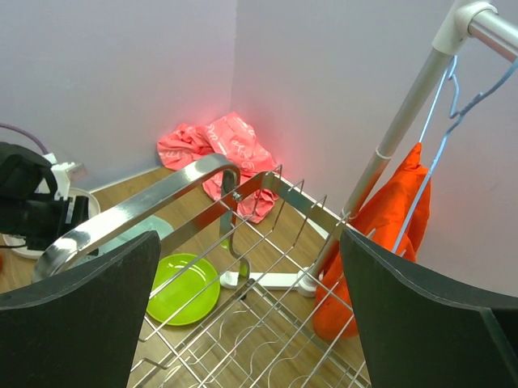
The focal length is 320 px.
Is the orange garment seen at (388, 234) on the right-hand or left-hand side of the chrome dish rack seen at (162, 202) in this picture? right
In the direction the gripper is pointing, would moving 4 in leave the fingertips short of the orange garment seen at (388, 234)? yes
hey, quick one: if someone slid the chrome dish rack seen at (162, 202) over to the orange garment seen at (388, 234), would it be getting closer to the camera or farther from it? farther
